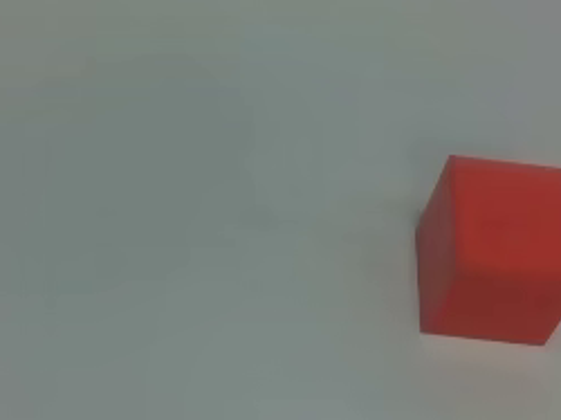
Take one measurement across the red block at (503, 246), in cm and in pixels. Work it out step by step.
Physical size ≈ 4.7 cm
Endpoints: (493, 340), (512, 164)
Size in the image = √((512 - 493)² + (340 - 164)²) = 177 px
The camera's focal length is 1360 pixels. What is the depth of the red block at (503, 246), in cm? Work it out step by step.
Depth = focal length × physical size / size in the image = 1360 × 4.7 / 177 = 36.1 cm
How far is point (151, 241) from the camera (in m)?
0.375
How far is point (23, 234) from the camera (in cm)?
37.1
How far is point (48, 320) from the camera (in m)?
0.355
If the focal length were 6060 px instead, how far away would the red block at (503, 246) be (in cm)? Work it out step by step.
Depth = focal length × physical size / size in the image = 6060 × 4.7 / 177 = 160.9 cm
